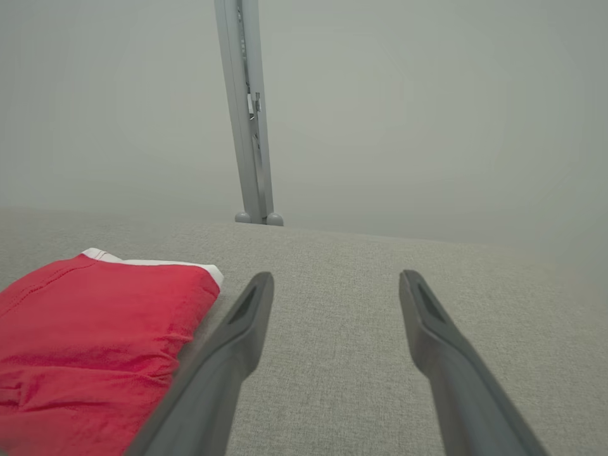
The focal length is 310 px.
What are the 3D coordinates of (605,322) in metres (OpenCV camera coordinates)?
(0.301, 0.094, 0.276)

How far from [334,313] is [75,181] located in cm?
84.2

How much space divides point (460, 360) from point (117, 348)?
21.0 cm

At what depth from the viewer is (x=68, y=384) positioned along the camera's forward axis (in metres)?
0.18

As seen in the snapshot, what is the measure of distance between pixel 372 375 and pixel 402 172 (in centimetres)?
50.1

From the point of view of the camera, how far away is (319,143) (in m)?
0.66

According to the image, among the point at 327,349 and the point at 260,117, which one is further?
the point at 260,117

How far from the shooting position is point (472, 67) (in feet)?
1.75

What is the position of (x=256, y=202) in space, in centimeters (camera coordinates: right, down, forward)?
(-11.3, -5.8, 75.9)

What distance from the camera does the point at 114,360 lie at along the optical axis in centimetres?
20.0

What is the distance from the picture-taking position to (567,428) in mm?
186

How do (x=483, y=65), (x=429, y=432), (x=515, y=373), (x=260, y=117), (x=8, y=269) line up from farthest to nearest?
1. (x=260, y=117)
2. (x=483, y=65)
3. (x=8, y=269)
4. (x=515, y=373)
5. (x=429, y=432)

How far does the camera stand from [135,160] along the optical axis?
768mm

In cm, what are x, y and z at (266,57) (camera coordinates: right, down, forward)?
(-6.9, -31.2, 60.9)

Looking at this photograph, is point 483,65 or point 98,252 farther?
point 483,65

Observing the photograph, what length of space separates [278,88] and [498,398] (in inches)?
25.69

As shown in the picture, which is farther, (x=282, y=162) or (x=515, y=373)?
(x=282, y=162)

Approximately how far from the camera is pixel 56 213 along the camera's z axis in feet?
1.66

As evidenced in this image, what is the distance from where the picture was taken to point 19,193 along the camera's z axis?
903 millimetres

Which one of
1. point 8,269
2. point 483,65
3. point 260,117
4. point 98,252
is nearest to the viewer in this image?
point 98,252

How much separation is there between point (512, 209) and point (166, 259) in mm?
648

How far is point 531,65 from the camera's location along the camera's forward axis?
0.51 m

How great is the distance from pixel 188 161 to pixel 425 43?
0.53 m
